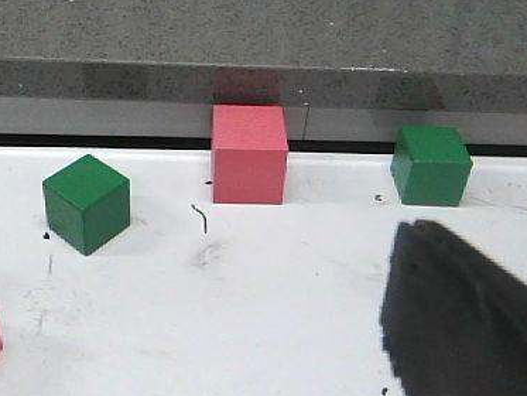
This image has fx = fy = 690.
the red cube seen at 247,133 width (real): 5.9cm
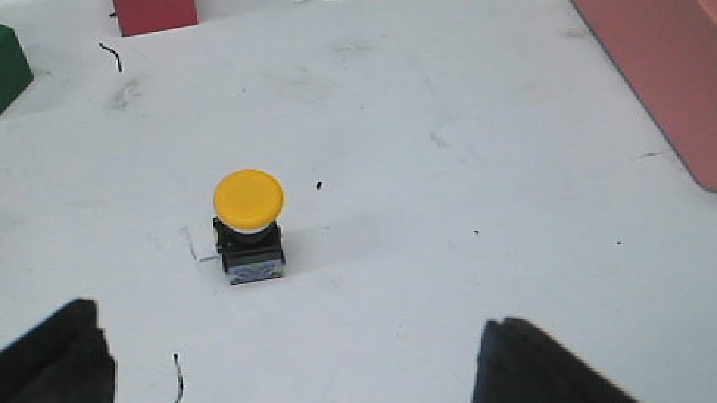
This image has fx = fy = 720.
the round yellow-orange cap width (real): 3.6cm
